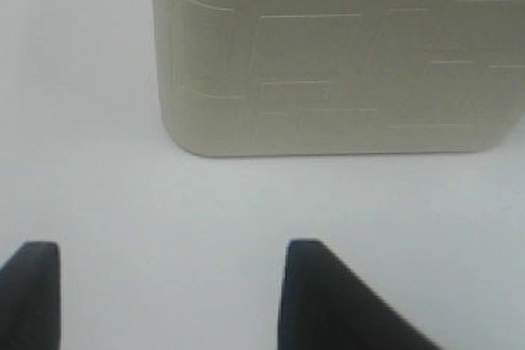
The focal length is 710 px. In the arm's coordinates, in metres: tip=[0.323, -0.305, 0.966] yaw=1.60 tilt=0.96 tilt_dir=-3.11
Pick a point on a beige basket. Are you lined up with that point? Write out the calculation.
Beige basket: pixel (355, 62)
Spot straight below the gripper: below the image
Error right in the image: about 0.086 m
Error up in the image: about 0.152 m
Image right, in the arm's axes = (cos(yaw), sin(yaw)) = (cos(1.60), sin(1.60)) = (-0.029, 1.000)
Image up, in the arm's axes = (-sin(yaw), cos(yaw)) = (-1.000, -0.029)
Move = error right * image right + error up * image up = 0.086 * (-0.029, 1.000) + 0.152 * (-1.000, -0.029) = (-0.154, 0.082) m
Target = tip + move = (0.323, -0.305) + (-0.154, 0.082) = (0.169, -0.223) m
Distance to move = sqrt((-0.154)^2 + 0.082^2) = 0.174 m
Lined up (within 0.02 m)? 0.174 >= 0.02, so no
